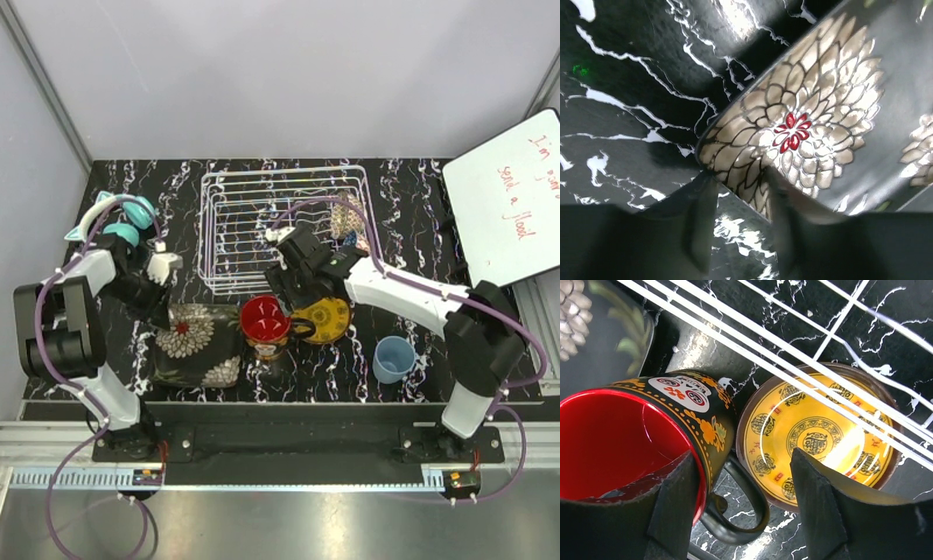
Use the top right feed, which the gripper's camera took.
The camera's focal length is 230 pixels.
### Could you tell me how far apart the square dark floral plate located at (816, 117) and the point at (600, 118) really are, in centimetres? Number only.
12.1

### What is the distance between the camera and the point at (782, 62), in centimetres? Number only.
11.5

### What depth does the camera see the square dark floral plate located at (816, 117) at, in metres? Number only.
0.142

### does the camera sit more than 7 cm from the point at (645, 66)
Yes.

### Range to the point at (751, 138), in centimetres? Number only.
12.9

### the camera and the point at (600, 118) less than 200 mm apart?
Yes.

